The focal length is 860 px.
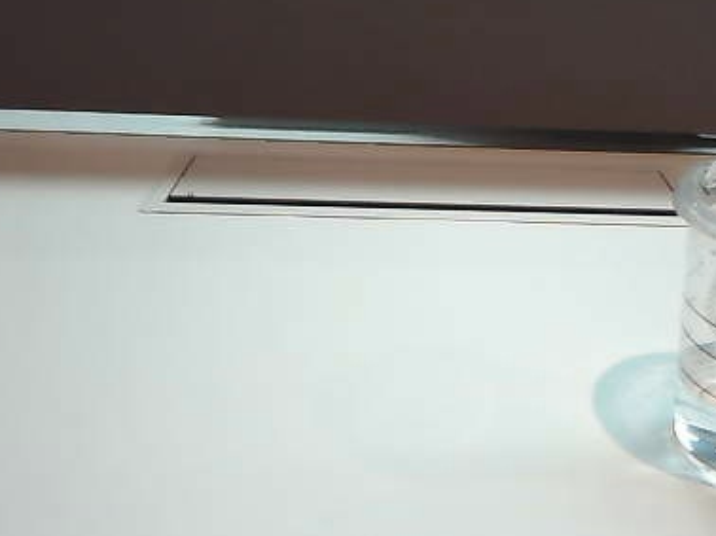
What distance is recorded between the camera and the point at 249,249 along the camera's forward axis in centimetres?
55.6

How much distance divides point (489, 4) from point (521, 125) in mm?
104

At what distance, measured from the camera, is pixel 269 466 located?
1.223 feet

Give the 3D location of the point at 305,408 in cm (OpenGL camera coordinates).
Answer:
(-2.4, -6.5, -40.7)

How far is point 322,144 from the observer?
2.390ft

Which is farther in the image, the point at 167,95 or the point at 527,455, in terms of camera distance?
the point at 167,95

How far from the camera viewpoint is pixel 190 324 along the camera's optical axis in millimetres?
476

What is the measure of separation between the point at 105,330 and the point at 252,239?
12.5 centimetres

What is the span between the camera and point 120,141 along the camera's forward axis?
0.733 metres

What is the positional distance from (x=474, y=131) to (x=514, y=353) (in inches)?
12.43

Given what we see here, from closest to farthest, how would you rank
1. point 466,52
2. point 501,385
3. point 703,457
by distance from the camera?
point 703,457 → point 501,385 → point 466,52

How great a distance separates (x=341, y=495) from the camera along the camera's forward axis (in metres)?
0.355

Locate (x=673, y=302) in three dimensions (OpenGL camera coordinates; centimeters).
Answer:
(18.5, -2.0, -48.8)

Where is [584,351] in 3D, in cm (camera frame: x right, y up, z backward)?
(11.9, -4.4, -44.5)

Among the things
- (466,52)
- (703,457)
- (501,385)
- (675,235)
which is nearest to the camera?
(703,457)

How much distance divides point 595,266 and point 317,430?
228mm

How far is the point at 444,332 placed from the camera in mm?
463

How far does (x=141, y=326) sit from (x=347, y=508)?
0.587ft

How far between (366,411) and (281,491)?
0.198 feet

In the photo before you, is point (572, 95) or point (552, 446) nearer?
point (552, 446)

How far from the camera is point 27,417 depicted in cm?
40.8

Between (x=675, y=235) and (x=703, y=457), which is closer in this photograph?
(x=703, y=457)

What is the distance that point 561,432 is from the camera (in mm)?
385
